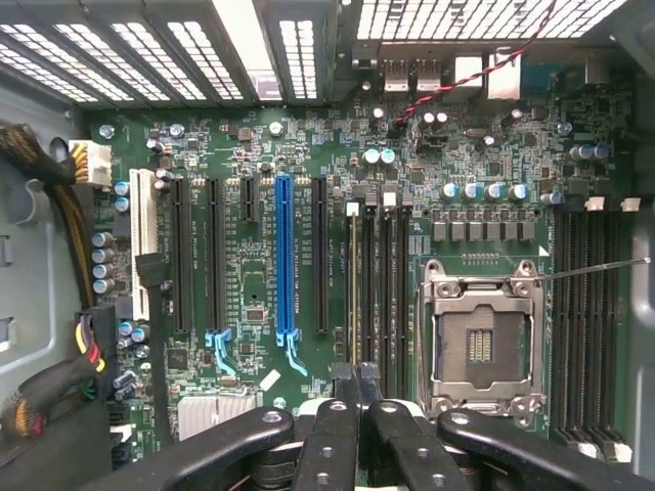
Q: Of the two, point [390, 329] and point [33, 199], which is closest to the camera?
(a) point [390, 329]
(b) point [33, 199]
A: (b) point [33, 199]
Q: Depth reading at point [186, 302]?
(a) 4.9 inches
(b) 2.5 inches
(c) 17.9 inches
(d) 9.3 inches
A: (d) 9.3 inches
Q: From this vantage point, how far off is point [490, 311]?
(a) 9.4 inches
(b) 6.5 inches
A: (a) 9.4 inches
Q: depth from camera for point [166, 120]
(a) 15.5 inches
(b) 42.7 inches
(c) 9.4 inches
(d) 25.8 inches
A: (c) 9.4 inches
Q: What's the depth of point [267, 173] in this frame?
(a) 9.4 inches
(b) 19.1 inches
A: (a) 9.4 inches
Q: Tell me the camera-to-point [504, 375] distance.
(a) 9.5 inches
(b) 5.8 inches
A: (a) 9.5 inches
